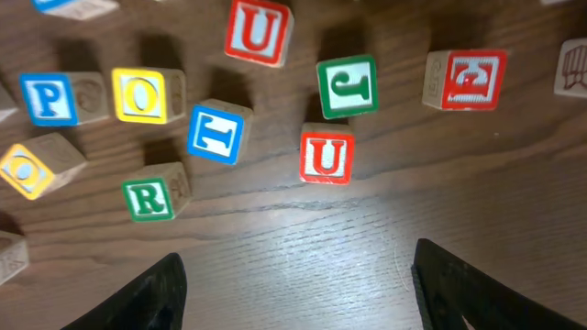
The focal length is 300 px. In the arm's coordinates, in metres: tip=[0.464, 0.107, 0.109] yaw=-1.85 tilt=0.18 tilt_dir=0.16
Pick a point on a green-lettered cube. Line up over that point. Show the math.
Green-lettered cube: pixel (347, 76)
Going straight down, the gripper lands at: (302, 183)
Gap right in the picture: about 0.023 m
Gap up in the picture: about 0.062 m
Picture right, in the arm's axes = (cos(yaw), sin(yaw)) = (cos(-1.85), sin(-1.85)) = (-0.276, -0.961)
Picture up, in the arm's axes = (-sin(yaw), cos(yaw)) = (0.961, -0.276)
Move = gap right * picture right + gap up * picture up = 0.023 * (-0.276, -0.961) + 0.062 * (0.961, -0.276) = (0.053, -0.039) m
Target = tip + move = (0.464, 0.107) + (0.053, -0.039) = (0.517, 0.068) m
Distance to move = sqrt(0.053^2 + (-0.039)^2) = 0.066 m
Lined up already (within 0.02 m)? 0.066 >= 0.02, so no
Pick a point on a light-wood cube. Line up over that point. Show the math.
Light-wood cube: pixel (156, 188)
Going straight down, the gripper lands at: (302, 183)
Gap right in the picture: about -0.092 m
Gap up in the picture: about -0.006 m
Picture right, in the arm's axes = (cos(yaw), sin(yaw)) = (cos(-1.85), sin(-1.85)) = (-0.276, -0.961)
Picture up, in the arm's axes = (-sin(yaw), cos(yaw)) = (0.961, -0.276)
Move = gap right * picture right + gap up * picture up = -0.092 * (-0.276, -0.961) + (-0.006) * (0.961, -0.276) = (0.020, 0.090) m
Target = tip + move = (0.464, 0.107) + (0.020, 0.090) = (0.484, 0.197) m
Distance to move = sqrt(0.020^2 + 0.090^2) = 0.092 m
Lined up already (within 0.02 m)? 0.092 >= 0.02, so no
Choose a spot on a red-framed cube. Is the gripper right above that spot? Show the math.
Red-framed cube: pixel (261, 18)
Going straight down, the gripper lands at: (302, 183)
Gap right in the picture: about -0.022 m
Gap up in the picture: about 0.091 m
Picture right, in the arm's axes = (cos(yaw), sin(yaw)) = (cos(-1.85), sin(-1.85)) = (-0.276, -0.961)
Picture up, in the arm's axes = (-sin(yaw), cos(yaw)) = (0.961, -0.276)
Move = gap right * picture right + gap up * picture up = -0.022 * (-0.276, -0.961) + 0.091 * (0.961, -0.276) = (0.094, -0.004) m
Target = tip + move = (0.464, 0.107) + (0.094, -0.004) = (0.558, 0.103) m
Distance to move = sqrt(0.094^2 + (-0.004)^2) = 0.094 m
Lined up (within 0.02 m)? 0.094 >= 0.02, so no
